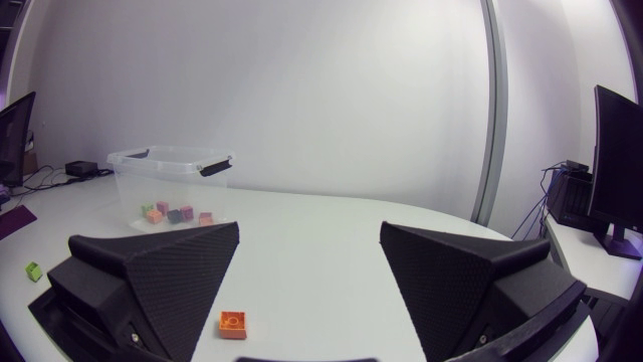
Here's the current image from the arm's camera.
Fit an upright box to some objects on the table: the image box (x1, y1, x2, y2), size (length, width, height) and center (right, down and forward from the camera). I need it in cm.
orange cube: [219, 312, 247, 339], [3.3, 3.1, 2.1], [-10.7, 18.3, 22.7] cm

